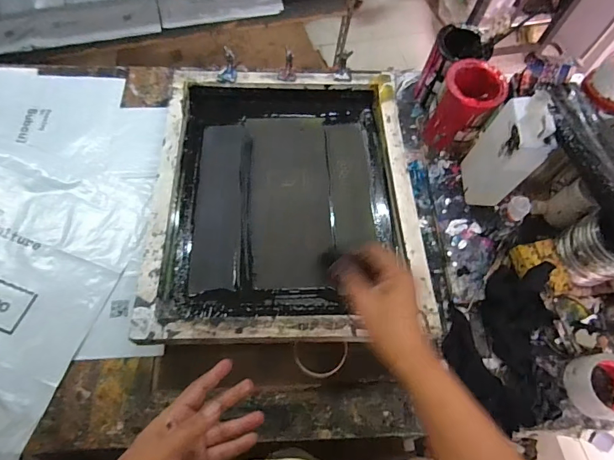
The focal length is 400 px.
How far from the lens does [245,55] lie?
1940mm

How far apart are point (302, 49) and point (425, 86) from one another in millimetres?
1490

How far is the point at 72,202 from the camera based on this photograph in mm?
767

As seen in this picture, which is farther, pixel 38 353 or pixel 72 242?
pixel 72 242

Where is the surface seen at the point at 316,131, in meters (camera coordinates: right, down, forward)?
(0.019, -0.204, 0.834)

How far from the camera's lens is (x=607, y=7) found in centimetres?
188.8

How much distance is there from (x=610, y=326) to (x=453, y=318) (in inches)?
10.98

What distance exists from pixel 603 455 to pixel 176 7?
2.203 meters

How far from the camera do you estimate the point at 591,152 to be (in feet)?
2.080

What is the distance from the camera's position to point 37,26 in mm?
1480

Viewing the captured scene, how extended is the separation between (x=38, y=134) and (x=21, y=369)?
0.476 meters

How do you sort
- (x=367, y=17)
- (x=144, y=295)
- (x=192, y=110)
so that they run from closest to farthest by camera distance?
(x=144, y=295) < (x=192, y=110) < (x=367, y=17)

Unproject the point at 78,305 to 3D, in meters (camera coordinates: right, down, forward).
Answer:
(-0.385, 0.127, 0.678)

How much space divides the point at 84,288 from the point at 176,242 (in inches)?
6.87

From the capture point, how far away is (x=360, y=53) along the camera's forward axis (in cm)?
245.0

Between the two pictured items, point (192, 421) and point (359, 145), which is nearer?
point (192, 421)

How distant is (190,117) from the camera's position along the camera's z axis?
814 mm

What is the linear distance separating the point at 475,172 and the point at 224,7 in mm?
1214

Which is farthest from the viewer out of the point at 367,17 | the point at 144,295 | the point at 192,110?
the point at 367,17

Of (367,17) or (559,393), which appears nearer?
(559,393)

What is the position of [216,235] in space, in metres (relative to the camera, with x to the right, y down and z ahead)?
(-0.159, 0.010, 0.709)

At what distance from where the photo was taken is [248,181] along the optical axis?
0.771 m

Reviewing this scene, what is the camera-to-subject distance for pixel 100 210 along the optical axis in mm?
764
